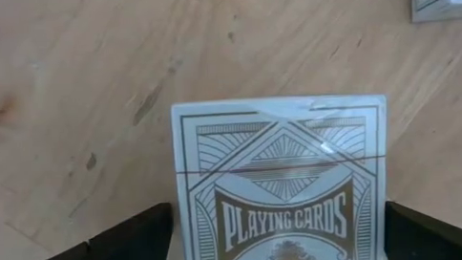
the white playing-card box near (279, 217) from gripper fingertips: 16 mm
